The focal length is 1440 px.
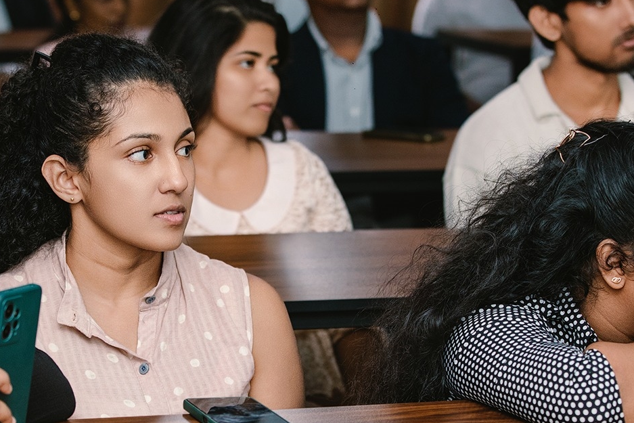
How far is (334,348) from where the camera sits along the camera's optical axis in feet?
10.1

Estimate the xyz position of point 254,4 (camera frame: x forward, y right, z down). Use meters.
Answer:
(3.29, -0.14, -0.46)

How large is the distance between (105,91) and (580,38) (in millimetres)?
1646

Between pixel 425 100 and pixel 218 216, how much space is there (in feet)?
5.74

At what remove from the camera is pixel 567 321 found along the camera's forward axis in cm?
197

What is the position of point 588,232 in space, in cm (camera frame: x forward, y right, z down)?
(197, 36, 3)

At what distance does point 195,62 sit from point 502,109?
751 millimetres

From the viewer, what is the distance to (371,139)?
160 inches

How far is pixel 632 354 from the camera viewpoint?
1.81 m

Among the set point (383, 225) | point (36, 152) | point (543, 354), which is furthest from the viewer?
point (383, 225)

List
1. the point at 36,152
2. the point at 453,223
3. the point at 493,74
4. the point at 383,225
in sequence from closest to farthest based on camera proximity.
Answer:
the point at 36,152 < the point at 453,223 < the point at 383,225 < the point at 493,74

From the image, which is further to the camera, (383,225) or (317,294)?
(383,225)

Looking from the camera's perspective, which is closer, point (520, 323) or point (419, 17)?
point (520, 323)

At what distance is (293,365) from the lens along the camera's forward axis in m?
2.08

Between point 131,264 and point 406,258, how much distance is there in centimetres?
81

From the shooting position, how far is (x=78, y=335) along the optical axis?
6.55 ft

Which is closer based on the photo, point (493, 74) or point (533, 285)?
point (533, 285)

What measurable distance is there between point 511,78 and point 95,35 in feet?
13.3

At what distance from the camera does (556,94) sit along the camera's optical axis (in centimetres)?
347

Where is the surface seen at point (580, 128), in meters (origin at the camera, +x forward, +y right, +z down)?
(2.10, 0.38, -0.12)

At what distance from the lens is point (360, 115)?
4696 mm

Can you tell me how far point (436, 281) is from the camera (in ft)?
6.72

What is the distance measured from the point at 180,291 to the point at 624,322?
0.62 metres
